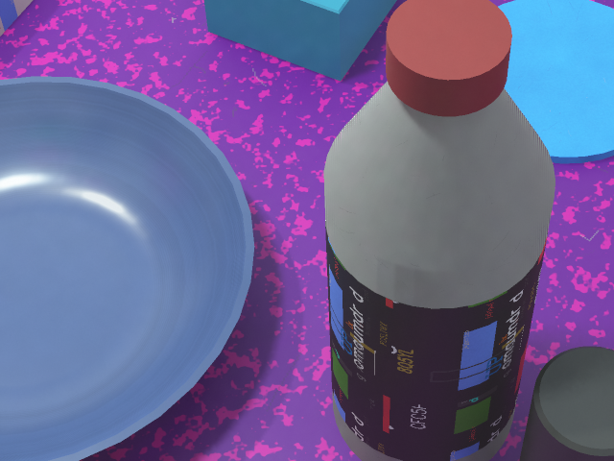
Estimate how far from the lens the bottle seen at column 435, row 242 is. About 0.344 metres from the camera.
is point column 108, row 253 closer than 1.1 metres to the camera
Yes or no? yes
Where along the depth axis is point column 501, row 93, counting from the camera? Roughly 0.338 metres from the viewpoint.
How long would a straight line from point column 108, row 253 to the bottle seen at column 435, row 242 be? 0.192 metres
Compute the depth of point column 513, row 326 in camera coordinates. Close to 0.386 metres.
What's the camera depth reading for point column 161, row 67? Point column 161, row 67 sits about 0.565 metres away.
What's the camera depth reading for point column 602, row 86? Depth: 0.544 metres.
